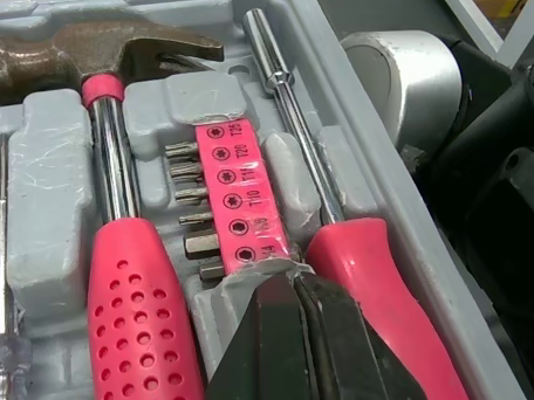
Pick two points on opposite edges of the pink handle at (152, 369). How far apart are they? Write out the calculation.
True span ≈ 2.1 cm
Edges: (94, 376), (197, 365)
Apparent span = √((197 - 94)² + (376 - 365)²) = 104 px
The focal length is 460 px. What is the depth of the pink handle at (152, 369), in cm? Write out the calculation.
Distance from the camera = focal length × true span / apparent span = 460 × 2.1 / 104 = 9.3 cm
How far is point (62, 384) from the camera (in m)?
0.104
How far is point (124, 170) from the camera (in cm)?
12.0
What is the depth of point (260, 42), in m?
0.152
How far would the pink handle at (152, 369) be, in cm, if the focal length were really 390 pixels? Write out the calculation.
Distance from the camera = focal length × true span / apparent span = 390 × 2.1 / 104 = 7.9 cm
